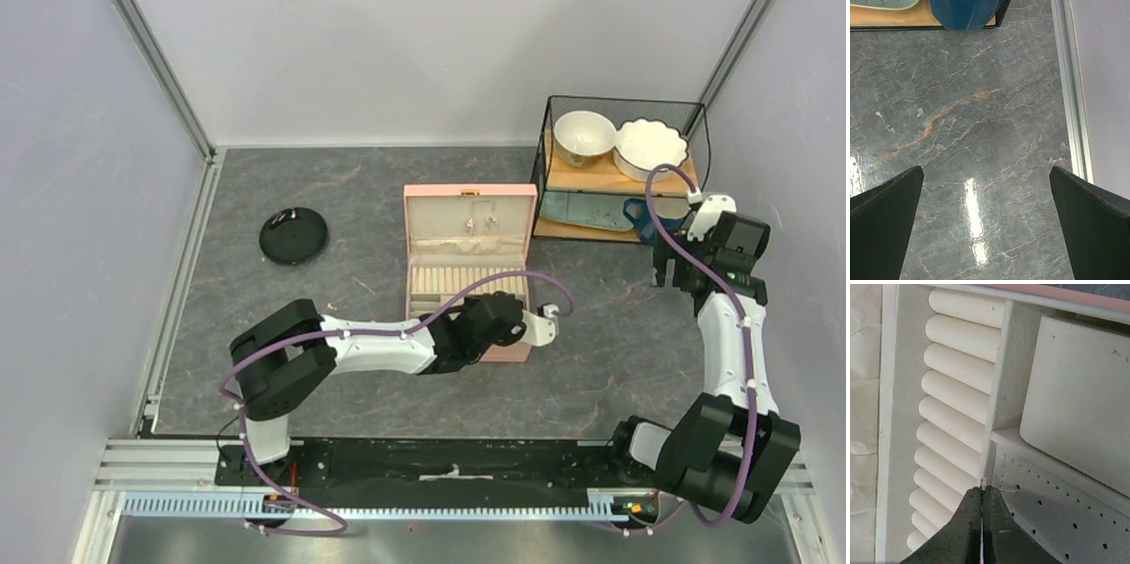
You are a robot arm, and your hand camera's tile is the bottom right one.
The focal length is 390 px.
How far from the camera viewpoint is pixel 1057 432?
12.6cm

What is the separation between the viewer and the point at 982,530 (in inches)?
4.02

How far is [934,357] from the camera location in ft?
0.612

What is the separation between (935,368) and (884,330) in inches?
1.24

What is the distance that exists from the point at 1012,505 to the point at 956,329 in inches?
3.18

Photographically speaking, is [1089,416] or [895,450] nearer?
[1089,416]

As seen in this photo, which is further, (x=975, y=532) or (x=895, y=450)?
(x=895, y=450)

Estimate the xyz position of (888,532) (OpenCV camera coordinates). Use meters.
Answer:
(-0.059, 0.063, 0.222)

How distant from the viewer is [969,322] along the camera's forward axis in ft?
0.555

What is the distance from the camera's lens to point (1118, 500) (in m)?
0.111

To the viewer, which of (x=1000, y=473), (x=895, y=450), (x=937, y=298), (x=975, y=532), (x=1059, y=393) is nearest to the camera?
(x=975, y=532)

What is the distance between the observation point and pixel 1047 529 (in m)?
0.136

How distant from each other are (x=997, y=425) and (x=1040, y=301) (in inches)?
2.02

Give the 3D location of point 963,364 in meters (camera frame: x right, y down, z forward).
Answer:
(-0.012, -0.026, 0.173)

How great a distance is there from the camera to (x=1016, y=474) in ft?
0.477

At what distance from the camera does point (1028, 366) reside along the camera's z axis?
144mm

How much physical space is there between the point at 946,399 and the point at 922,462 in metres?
0.042

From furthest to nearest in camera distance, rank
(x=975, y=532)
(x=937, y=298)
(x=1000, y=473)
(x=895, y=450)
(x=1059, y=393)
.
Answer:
(x=895, y=450) > (x=937, y=298) > (x=1000, y=473) > (x=1059, y=393) > (x=975, y=532)

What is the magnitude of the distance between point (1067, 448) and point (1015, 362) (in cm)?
3.8

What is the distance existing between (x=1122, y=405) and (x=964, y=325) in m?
0.087

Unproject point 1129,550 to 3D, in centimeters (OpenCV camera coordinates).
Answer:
(4.1, 3.7, 11.1)

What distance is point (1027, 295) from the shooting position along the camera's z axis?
119 millimetres

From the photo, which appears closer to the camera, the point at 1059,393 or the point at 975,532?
the point at 975,532
